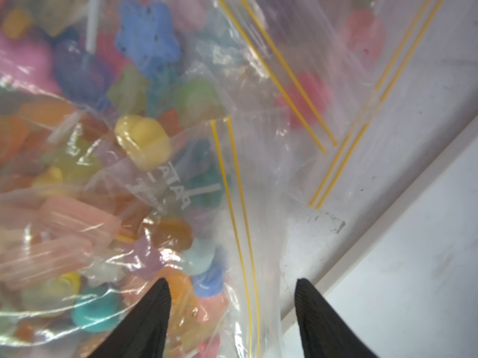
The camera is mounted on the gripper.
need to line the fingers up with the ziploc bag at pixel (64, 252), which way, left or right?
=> left
